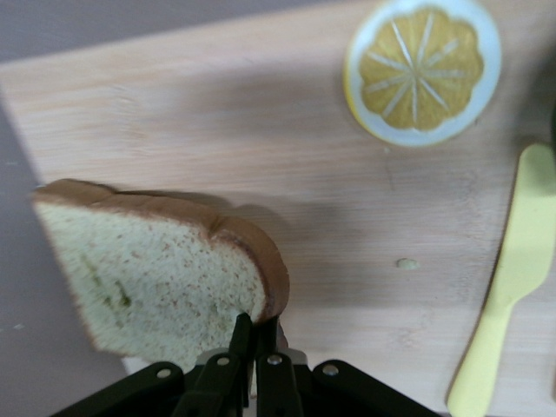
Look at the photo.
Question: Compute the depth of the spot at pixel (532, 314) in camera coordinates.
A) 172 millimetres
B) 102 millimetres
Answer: A) 172 millimetres

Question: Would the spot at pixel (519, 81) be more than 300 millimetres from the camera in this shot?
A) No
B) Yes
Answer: A) No

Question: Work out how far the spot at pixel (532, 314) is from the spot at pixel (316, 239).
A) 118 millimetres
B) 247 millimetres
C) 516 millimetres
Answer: A) 118 millimetres

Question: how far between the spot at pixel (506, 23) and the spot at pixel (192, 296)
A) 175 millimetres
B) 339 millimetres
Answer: A) 175 millimetres

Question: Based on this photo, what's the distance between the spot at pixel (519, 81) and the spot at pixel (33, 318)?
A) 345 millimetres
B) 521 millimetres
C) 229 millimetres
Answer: A) 345 millimetres

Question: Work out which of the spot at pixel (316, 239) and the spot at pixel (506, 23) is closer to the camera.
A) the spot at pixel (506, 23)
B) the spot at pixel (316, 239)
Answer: A) the spot at pixel (506, 23)

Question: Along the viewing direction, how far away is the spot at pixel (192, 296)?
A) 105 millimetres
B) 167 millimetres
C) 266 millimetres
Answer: B) 167 millimetres

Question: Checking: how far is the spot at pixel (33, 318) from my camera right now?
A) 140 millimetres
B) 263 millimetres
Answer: B) 263 millimetres

